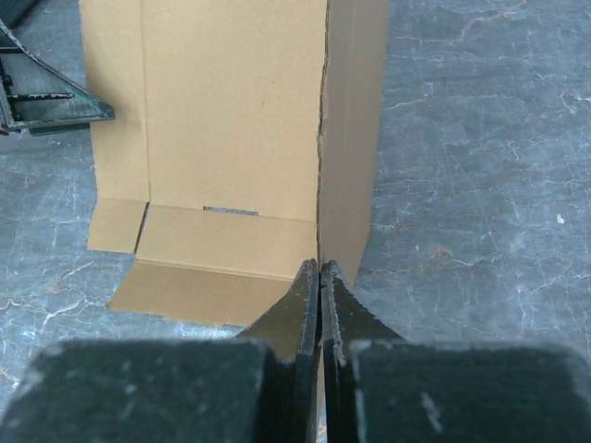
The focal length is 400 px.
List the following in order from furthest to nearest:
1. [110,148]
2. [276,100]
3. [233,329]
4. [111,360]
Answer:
[110,148], [233,329], [276,100], [111,360]

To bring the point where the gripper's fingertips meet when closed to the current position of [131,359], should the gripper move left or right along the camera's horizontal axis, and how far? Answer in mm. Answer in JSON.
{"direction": "left", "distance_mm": 23}

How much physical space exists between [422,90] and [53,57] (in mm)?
465

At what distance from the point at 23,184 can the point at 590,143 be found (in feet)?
2.035

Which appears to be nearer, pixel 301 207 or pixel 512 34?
pixel 301 207

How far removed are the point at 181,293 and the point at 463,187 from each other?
298 millimetres

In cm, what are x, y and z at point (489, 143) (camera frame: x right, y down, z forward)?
(20.7, -8.3, 40.9)

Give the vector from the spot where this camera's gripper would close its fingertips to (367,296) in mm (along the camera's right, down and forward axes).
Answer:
(59, 54, 224)

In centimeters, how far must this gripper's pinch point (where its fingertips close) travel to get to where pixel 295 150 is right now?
23.8

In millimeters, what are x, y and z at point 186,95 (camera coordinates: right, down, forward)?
(-98, -115, 373)

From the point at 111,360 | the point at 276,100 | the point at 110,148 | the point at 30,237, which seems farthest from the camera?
the point at 30,237

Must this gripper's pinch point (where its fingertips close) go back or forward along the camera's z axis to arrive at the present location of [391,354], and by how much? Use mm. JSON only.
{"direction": "back", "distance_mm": 116}

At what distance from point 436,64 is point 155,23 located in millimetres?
301

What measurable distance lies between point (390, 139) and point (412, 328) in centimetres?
19.8

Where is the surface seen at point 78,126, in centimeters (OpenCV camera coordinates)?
(-20.5, -9.0, 39.4)

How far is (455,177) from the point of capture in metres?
0.401

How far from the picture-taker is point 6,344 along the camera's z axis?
40.7 cm

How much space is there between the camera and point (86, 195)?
0.454 m

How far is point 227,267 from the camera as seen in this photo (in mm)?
397

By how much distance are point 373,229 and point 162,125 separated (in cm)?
22.8

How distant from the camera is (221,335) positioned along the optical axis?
0.383 meters

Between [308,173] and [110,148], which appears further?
[110,148]

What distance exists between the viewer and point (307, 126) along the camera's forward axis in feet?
1.183

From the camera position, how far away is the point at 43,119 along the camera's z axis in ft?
1.169

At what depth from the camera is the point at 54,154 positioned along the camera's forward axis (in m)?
0.478

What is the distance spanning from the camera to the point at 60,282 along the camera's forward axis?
0.422 metres
